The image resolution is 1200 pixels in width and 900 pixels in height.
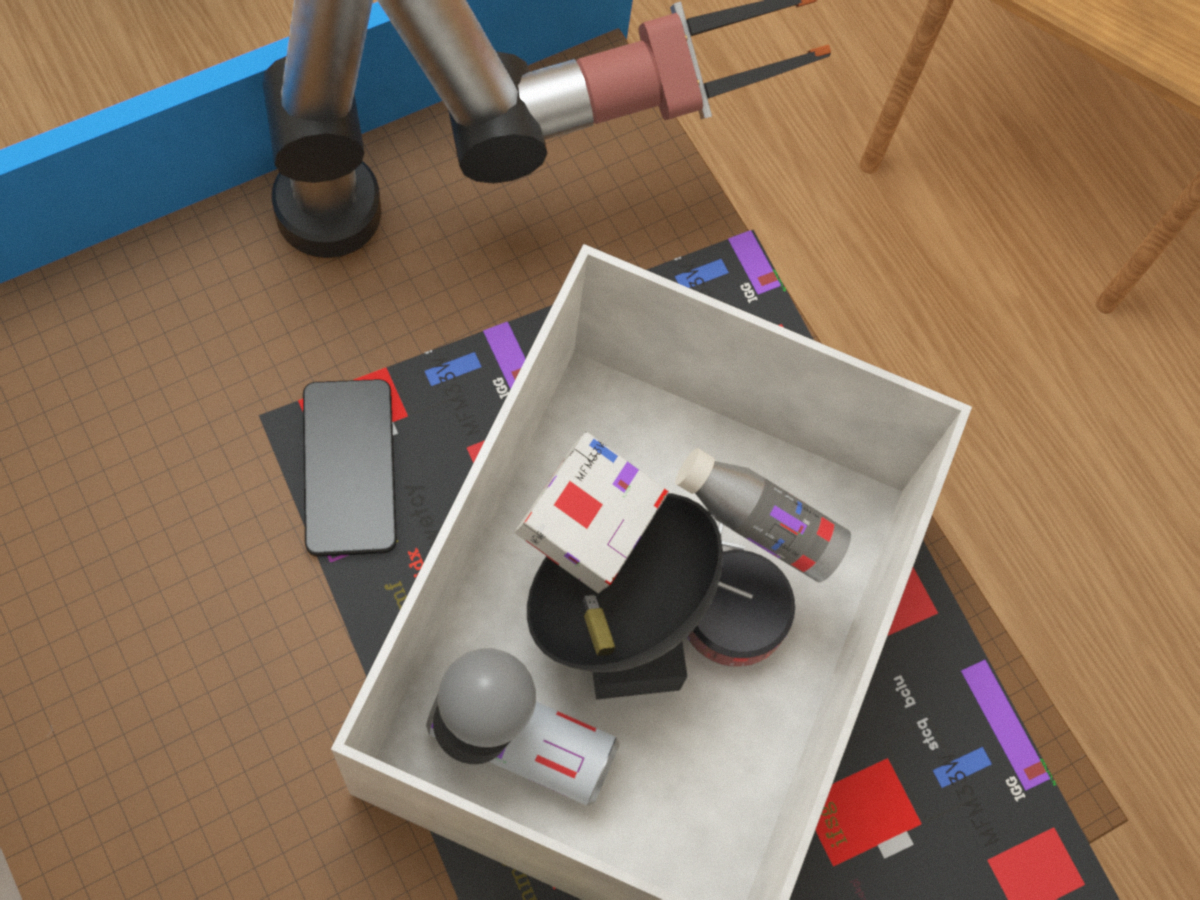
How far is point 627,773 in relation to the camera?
3.873 ft

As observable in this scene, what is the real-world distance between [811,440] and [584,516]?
0.783 ft

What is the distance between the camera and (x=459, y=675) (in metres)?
1.06

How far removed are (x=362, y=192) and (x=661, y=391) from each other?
11.61 inches

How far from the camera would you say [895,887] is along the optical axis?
1.17m

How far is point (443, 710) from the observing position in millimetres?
1067

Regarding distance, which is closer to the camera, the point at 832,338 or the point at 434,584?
the point at 434,584

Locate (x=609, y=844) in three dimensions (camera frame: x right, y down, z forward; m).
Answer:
(0.007, 0.287, 1.160)

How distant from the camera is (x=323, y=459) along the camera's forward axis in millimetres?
1247

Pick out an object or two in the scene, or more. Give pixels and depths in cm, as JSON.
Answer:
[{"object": "phone", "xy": [348, 468], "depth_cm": 124.6}, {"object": "ball", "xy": [487, 697], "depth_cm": 105.1}]

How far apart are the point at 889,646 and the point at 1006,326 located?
1049 millimetres

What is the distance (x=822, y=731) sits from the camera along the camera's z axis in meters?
1.13

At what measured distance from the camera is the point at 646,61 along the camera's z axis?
118.8 cm

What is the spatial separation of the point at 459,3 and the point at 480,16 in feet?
0.77

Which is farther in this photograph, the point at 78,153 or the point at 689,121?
the point at 689,121

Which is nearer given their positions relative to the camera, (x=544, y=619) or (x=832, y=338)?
(x=544, y=619)

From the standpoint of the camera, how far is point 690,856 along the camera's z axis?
1162 millimetres

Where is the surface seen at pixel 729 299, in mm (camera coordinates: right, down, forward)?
(109, -126, 1336)
